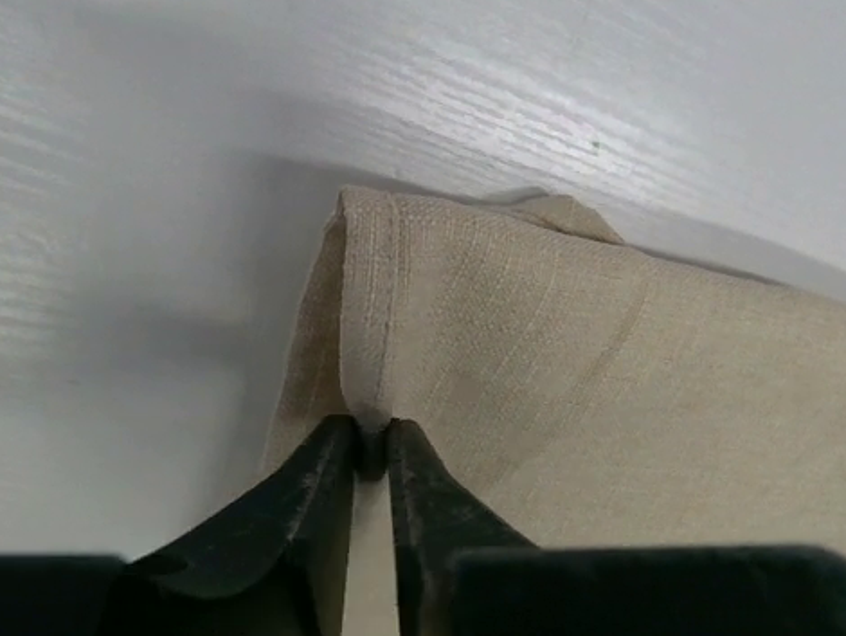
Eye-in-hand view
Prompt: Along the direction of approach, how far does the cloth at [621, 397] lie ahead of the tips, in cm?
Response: 2.8 cm.

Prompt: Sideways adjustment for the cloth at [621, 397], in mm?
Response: 66 mm right.

